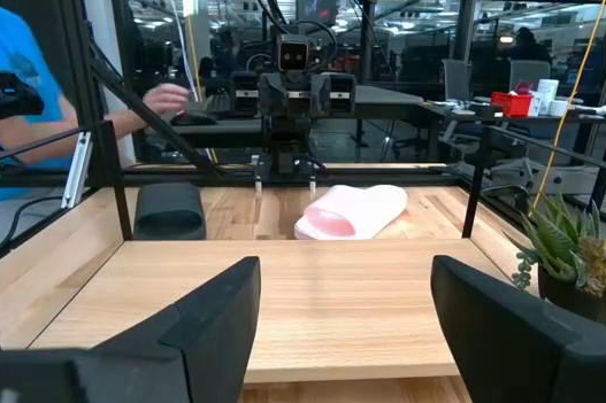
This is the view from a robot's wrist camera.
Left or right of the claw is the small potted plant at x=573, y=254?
right
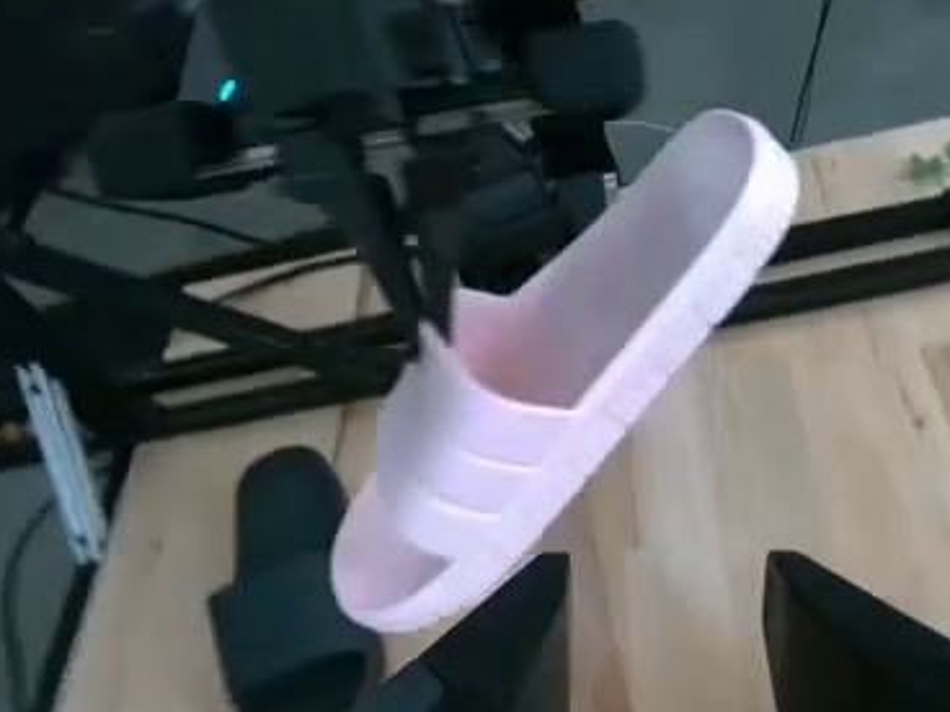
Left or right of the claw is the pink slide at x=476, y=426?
left
